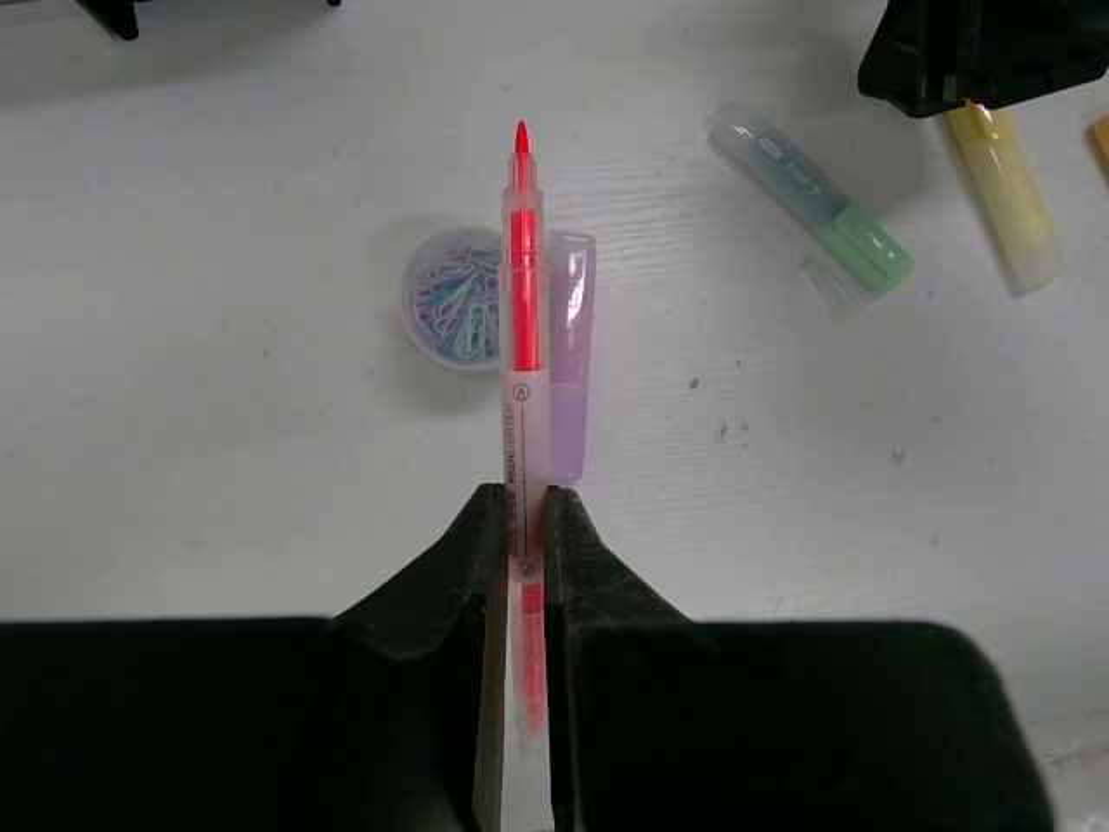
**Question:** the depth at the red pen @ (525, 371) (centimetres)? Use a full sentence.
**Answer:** In this image, the depth of the red pen @ (525, 371) is roughly 13.2 centimetres.

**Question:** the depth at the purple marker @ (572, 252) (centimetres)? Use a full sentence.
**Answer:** In this image, the depth of the purple marker @ (572, 252) is roughly 32.3 centimetres.

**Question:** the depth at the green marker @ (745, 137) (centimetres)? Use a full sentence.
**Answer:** In this image, the depth of the green marker @ (745, 137) is roughly 33.2 centimetres.

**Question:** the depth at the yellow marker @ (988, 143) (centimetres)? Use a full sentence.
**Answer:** In this image, the depth of the yellow marker @ (988, 143) is roughly 32.8 centimetres.

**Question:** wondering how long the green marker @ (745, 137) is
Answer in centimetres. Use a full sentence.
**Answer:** A ruler laid along the green marker @ (745, 137) would read about 12.2 centimetres.

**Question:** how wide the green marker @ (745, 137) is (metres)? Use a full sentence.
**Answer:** Measured across, the green marker @ (745, 137) comes to 0.024 metres.

